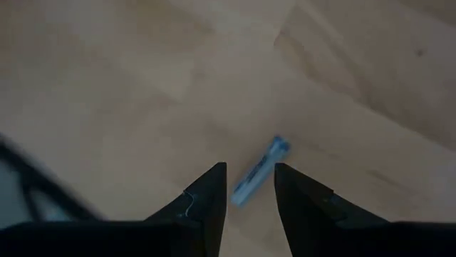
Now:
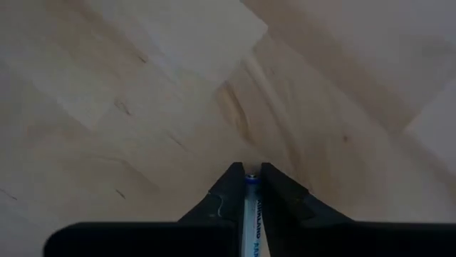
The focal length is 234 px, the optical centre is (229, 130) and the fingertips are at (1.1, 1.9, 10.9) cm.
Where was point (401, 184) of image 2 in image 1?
out of view
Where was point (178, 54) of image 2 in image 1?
[236, 16]
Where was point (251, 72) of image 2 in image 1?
[305, 15]
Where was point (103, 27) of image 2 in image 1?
[176, 12]
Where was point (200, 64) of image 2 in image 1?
[257, 21]
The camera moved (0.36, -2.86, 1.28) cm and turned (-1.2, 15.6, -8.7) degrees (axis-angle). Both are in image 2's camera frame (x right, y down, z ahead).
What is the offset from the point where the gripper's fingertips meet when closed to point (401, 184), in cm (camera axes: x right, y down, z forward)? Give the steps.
Same point in image 1: out of view, so can't triangulate
Estimated depth ≈ 10.8 cm
Right of the camera = (x - centre x) · depth / focal length = (401 - 229) · 10.8 / 234 = 7.9 cm
Down from the camera = (y - centre y) · depth / focal length = (184 - 130) · 10.8 / 234 = 2.5 cm
Offset = (right, down, depth) - fingertips = (7.9, 2.5, 10.8) - (1.1, 1.9, 10.9) = (6.8, 0.6, -0.1) cm
Between the fingers? no
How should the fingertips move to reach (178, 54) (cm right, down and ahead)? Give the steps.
Same point in image 1: (236, 16)
Lens distortion: small
With the camera's turn undone = (236, 16) rotated by (1.2, -15.6, 8.7) degrees = (190, 5)
Shift in y = 5 - 54 = -49 px
Pixels from centre = 5 - 130 = -125 px
Depth = (focal length · move down - pixels from centre · move ahead) / shift = (234 · (-2.86) - (-125) · 1.28) / (-49) = (-669.24 - (-160)) / (-49) = -509.24 / (-49) = 10.4 cm
Right of the camera = (x - centre x) · depth / focal length = (178 - 229) · 10.4 / 234 = -2.3 cm
Down from the camera = (y - centre y) · depth / focal length = (54 - 130) · 10.4 / 234 = -3.4 cm
Offset = (right, down, depth) - fingertips = (-2.3, -3.4, 10.4) - (1.1, 1.9, 10.9) = (-3.4, -5.3, -0.5) cm
Between the fingers? no
